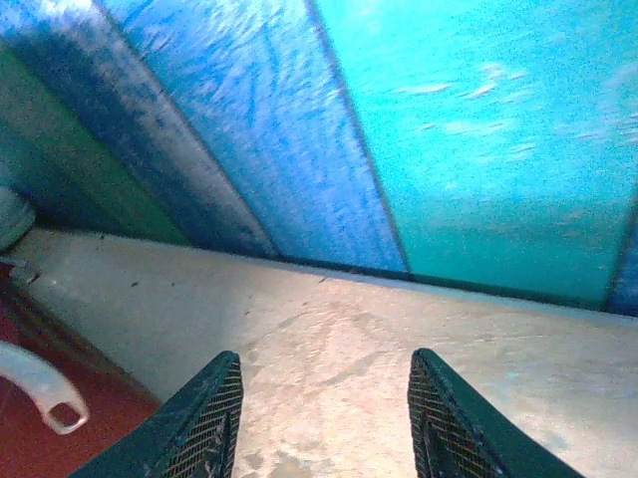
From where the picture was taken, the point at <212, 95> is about 17.3 cm away.
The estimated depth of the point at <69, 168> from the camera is 31.0 cm.
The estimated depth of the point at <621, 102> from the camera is 10.7 cm.
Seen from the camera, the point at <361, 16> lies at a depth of 11.8 cm.
